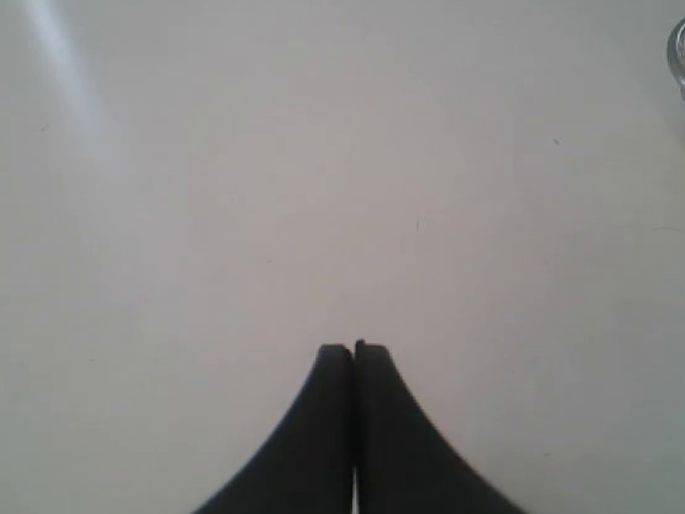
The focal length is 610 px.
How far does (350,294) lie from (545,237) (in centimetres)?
11.4

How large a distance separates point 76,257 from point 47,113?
18.0cm

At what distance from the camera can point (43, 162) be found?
412 millimetres

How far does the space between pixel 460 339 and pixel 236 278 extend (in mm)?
120

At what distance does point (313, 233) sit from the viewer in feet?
1.134

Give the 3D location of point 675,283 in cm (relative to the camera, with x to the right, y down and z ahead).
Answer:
(16.6, 1.3, 30.6)

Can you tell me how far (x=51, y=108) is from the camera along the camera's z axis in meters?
0.469

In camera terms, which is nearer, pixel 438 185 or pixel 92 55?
pixel 438 185

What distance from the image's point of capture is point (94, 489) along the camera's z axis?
0.242 m

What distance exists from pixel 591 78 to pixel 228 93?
0.280 metres

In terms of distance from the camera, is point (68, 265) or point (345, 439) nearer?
point (345, 439)

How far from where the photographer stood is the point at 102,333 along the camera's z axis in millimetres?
299

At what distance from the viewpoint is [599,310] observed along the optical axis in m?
0.295

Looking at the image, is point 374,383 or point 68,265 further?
point 68,265

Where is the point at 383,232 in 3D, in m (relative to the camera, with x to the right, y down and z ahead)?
(0.023, -0.014, 0.344)

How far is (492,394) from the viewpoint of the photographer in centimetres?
26.4

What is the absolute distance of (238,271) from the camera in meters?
0.326

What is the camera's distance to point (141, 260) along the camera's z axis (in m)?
0.336

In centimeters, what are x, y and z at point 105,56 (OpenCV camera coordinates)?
(-20.9, -17.7, 53.4)

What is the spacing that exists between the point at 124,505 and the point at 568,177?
296mm

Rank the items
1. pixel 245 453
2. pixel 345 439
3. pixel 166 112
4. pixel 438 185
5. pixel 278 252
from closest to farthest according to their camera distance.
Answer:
1. pixel 345 439
2. pixel 245 453
3. pixel 278 252
4. pixel 438 185
5. pixel 166 112

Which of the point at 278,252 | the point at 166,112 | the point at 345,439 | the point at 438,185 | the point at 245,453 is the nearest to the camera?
the point at 345,439

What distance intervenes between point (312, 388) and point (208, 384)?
18.9 centimetres
